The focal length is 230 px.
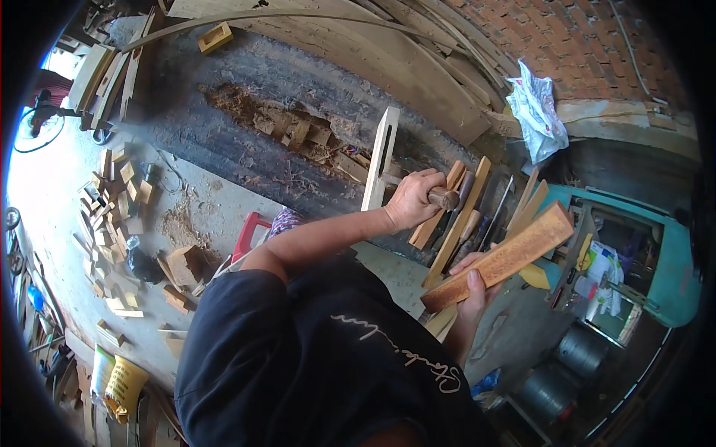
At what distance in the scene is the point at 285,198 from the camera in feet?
1.77

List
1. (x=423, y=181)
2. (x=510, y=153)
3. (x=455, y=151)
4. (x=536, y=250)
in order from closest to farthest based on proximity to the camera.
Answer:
(x=536, y=250) < (x=423, y=181) < (x=455, y=151) < (x=510, y=153)

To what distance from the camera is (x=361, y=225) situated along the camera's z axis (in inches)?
13.61

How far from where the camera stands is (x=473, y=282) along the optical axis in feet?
0.93

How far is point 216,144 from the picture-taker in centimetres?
46.5

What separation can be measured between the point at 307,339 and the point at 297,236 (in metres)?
0.17

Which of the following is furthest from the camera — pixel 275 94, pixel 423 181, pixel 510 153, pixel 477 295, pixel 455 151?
pixel 510 153

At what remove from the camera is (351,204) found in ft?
1.93

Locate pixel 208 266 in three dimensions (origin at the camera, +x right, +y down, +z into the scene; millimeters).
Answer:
(-881, 248, 1127)

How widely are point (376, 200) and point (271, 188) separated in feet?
0.84

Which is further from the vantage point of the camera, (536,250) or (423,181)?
(423,181)

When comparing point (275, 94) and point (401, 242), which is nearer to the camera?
point (275, 94)

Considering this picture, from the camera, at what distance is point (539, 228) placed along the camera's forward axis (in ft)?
0.67

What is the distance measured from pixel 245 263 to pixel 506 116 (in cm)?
143.0

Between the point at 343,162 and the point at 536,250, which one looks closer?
the point at 536,250

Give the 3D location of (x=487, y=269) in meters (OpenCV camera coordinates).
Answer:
(0.178, 0.062, 0.276)

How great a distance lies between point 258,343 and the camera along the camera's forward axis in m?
0.16

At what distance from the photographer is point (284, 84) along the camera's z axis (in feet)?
1.55

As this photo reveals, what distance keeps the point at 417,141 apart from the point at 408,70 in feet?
1.66

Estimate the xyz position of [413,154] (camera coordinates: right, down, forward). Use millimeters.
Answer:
(151, -192, 596)

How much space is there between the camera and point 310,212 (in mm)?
570

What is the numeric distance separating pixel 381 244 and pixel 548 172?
6.663ft

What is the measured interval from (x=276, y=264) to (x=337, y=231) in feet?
0.33
